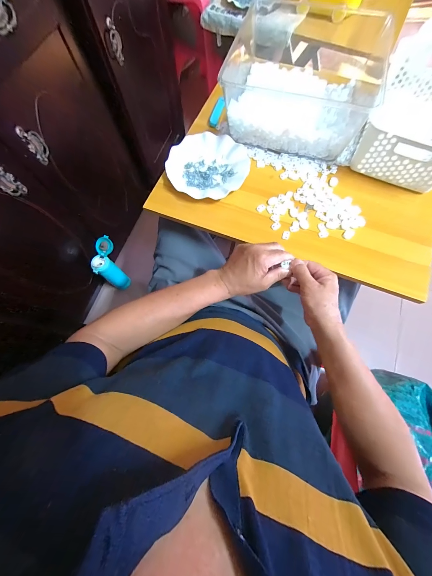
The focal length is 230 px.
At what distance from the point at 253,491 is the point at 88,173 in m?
0.85

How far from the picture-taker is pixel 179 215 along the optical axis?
504 millimetres

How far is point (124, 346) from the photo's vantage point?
1.197 ft

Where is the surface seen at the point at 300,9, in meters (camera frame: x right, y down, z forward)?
(0.266, -0.873, 0.728)

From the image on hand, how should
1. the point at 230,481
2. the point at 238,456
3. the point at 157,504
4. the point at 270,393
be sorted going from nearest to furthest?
the point at 157,504, the point at 230,481, the point at 238,456, the point at 270,393

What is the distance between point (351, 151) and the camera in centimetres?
53.8

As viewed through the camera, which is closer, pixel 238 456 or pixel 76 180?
pixel 238 456

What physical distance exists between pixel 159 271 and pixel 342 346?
40.1cm

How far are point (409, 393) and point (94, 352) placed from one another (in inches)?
29.13

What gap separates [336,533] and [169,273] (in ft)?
1.52

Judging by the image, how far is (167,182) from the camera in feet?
1.73

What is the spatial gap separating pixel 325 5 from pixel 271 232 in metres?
0.80

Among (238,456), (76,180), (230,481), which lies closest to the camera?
(230,481)

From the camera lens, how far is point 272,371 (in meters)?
0.32

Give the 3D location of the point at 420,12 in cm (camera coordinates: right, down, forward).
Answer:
(133.1, -179.4, 150.9)

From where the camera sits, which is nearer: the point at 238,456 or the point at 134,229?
the point at 238,456

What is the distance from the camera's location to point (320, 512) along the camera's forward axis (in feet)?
0.63

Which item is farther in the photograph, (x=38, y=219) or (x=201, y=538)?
(x=38, y=219)

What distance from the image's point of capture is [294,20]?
0.70m

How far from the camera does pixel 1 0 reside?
1.310ft

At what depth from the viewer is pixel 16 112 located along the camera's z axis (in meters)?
0.48

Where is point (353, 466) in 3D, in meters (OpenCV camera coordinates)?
(0.208, 0.270, 0.351)

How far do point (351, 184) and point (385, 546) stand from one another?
570mm
